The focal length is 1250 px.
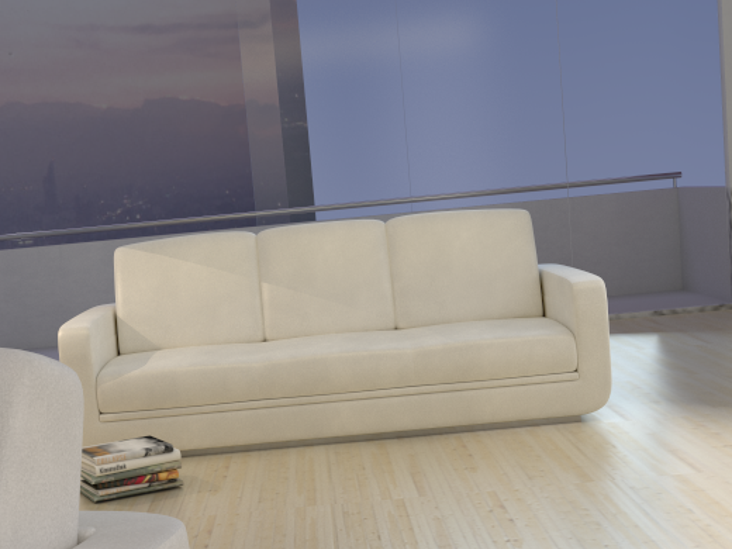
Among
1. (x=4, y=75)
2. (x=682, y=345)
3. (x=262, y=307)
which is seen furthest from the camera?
(x=4, y=75)

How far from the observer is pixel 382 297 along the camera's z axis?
17.9 feet

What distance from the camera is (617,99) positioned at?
26.5ft

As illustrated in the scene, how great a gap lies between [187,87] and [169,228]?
160cm

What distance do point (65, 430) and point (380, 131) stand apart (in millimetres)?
6491

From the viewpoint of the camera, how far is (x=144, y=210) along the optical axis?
44.9ft

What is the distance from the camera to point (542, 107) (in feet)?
26.4

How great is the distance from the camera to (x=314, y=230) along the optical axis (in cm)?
553

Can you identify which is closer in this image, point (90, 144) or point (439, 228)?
point (439, 228)

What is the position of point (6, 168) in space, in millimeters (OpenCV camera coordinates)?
(-3653, -1082, 12568)

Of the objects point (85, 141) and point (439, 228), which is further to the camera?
point (85, 141)

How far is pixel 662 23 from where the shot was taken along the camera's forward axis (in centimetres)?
804

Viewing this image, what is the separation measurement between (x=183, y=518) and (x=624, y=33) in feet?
17.0

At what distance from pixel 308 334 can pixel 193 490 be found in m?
1.26

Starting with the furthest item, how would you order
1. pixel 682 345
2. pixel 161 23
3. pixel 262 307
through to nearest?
pixel 161 23 → pixel 682 345 → pixel 262 307

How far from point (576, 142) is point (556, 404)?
3.44 metres

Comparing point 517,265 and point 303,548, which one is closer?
point 303,548

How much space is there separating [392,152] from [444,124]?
1.22 ft

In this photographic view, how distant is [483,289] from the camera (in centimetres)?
546

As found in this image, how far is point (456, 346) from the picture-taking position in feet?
16.1

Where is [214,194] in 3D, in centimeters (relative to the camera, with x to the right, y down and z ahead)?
(-174, -91, 1433)

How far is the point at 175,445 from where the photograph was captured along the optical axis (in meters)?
4.89

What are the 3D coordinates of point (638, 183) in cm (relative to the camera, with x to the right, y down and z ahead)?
(172, -57, 811)
